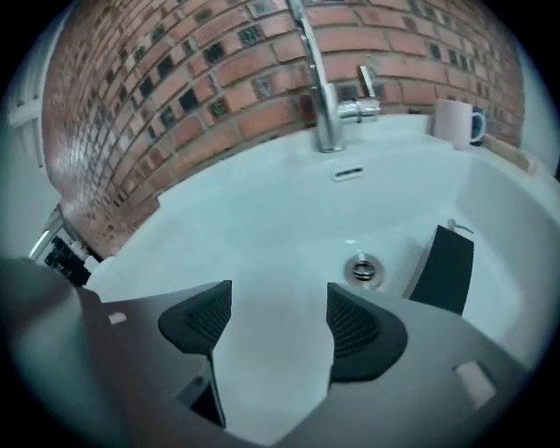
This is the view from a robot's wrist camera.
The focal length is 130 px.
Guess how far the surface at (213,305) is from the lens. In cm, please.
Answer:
Approximately 6.1 centimetres.
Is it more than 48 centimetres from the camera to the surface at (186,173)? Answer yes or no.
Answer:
no
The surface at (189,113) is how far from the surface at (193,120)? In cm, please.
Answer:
approx 2.0 centimetres
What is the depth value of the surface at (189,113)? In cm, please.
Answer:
The depth is 21.7 centimetres.
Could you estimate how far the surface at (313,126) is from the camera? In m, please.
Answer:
Depth: 0.234 metres.
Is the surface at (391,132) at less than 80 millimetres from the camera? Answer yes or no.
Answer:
no
